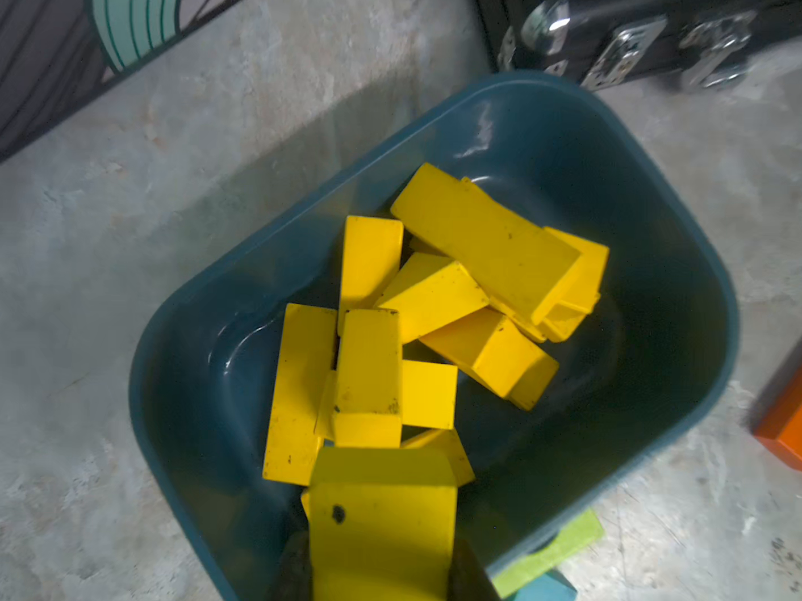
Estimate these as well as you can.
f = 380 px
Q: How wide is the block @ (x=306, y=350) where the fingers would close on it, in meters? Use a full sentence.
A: The real width of the block @ (x=306, y=350) is roughly 0.025 meters.
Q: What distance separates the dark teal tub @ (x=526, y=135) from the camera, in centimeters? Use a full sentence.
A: The range from the camera to the dark teal tub @ (x=526, y=135) is 19.4 centimeters.
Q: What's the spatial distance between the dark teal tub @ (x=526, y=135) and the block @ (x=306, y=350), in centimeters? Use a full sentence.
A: The actual distance between the dark teal tub @ (x=526, y=135) and the block @ (x=306, y=350) is close to 15.5 centimeters.
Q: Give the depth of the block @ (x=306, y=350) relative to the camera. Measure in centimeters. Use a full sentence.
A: From the viewpoint of this photo, the block @ (x=306, y=350) is 20.9 centimeters away.
